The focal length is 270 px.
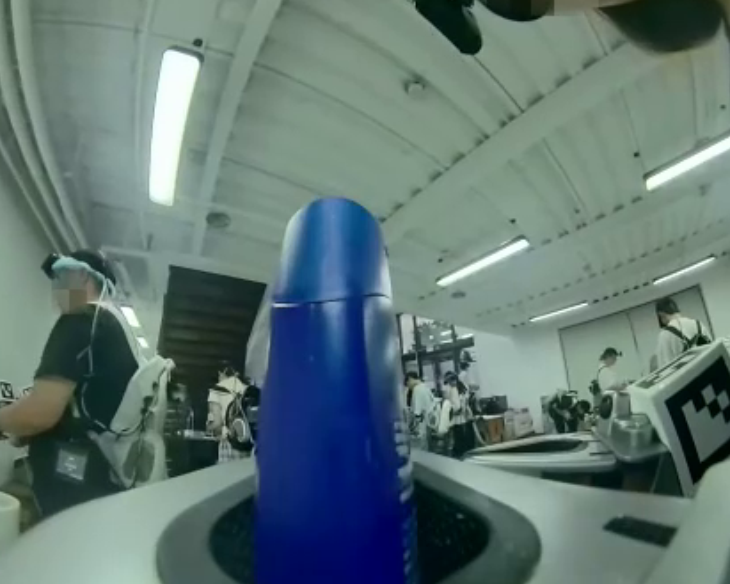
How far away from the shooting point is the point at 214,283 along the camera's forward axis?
3.30 metres

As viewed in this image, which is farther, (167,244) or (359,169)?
(167,244)

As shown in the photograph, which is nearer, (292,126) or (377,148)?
(292,126)

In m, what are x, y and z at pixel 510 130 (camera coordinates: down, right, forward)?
(-1.213, 1.083, 1.757)

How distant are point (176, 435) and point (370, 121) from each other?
283.6 cm

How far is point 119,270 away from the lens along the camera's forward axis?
2650mm

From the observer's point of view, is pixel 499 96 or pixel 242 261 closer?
pixel 499 96

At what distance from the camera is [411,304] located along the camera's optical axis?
465.9 centimetres

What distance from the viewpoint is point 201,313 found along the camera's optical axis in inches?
138.39

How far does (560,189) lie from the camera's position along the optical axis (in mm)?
2351

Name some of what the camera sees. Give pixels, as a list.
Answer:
- bottle (336, 449)

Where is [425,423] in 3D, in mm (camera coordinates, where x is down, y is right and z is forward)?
(1628, 776, 3088)

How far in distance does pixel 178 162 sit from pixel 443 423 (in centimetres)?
364.9

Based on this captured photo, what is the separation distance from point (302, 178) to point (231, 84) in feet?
3.35

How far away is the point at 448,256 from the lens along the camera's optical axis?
3.55 metres

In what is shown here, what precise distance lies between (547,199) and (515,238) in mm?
548

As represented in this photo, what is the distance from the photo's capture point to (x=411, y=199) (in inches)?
99.83

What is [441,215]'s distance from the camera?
2779 mm
